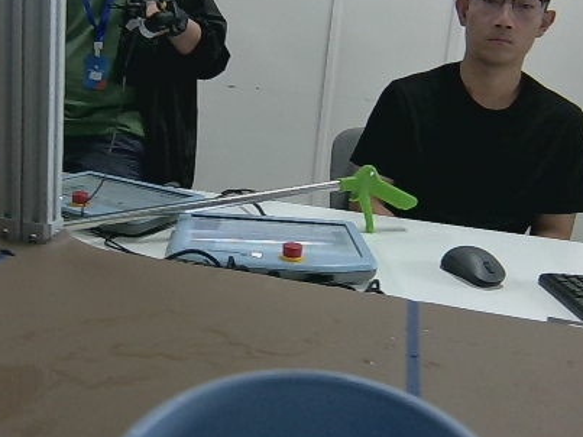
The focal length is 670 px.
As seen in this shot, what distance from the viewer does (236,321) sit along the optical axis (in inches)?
22.48

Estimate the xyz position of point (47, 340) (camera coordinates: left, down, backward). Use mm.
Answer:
(184, 92, -497)

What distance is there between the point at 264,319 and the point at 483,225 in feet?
3.37

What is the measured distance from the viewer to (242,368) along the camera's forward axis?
497 mm

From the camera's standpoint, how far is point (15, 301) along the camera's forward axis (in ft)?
1.82

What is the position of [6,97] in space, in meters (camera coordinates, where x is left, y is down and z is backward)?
(0.286, -0.121, -0.644)

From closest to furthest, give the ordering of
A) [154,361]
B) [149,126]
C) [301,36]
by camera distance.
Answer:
[154,361] < [149,126] < [301,36]

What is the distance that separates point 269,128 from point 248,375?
2434 millimetres

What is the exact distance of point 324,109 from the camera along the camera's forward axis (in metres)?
2.57

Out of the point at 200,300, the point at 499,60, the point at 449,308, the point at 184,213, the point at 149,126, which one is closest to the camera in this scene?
the point at 200,300

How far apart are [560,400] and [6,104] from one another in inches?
21.84

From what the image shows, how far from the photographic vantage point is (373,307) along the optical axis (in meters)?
0.63

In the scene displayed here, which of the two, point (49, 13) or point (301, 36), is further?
point (301, 36)

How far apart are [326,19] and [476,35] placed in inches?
45.00

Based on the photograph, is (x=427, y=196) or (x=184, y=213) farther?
(x=427, y=196)

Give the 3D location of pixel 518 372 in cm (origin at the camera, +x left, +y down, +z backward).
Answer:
(-17.4, 11.8, -54.3)

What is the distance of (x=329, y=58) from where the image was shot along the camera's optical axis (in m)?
2.52

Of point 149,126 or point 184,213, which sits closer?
point 184,213

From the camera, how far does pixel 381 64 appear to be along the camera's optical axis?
2.51 metres

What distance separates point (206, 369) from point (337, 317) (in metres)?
0.15

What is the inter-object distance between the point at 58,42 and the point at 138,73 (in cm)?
108.2

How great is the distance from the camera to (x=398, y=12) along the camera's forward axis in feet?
8.07

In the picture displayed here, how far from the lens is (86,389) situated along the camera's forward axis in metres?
0.44
